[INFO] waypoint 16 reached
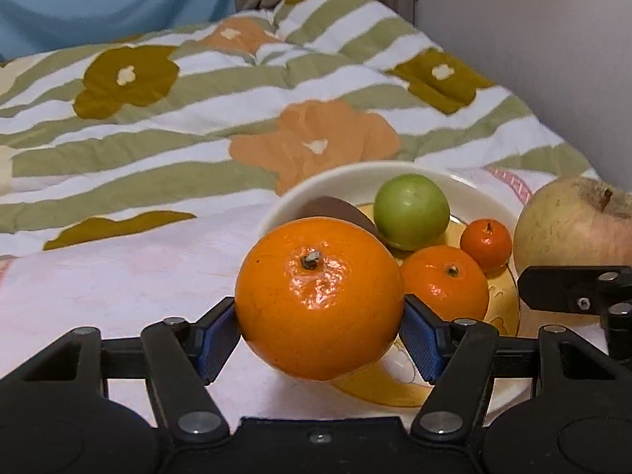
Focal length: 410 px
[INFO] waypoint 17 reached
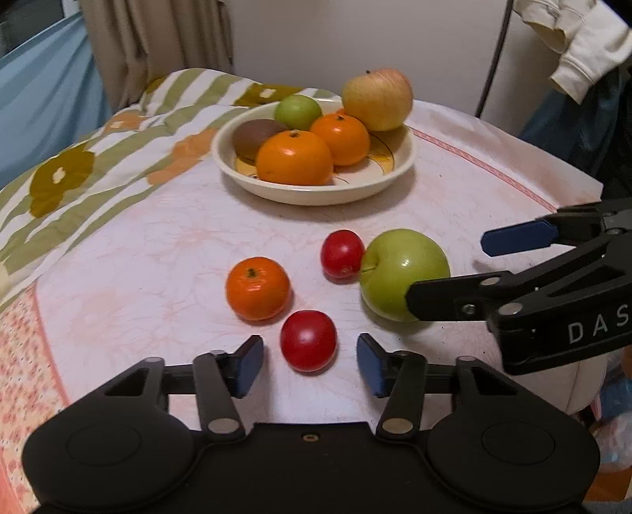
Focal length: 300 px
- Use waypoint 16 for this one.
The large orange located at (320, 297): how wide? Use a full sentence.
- The physical width of the large orange located at (320, 297) comes out to 0.058 m.
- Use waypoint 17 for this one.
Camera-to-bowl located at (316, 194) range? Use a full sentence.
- From where the picture was taken, the bowl located at (316, 194) is about 0.204 m away.
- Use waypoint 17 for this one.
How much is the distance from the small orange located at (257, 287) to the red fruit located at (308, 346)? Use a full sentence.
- The small orange located at (257, 287) and the red fruit located at (308, 346) are 0.043 m apart.
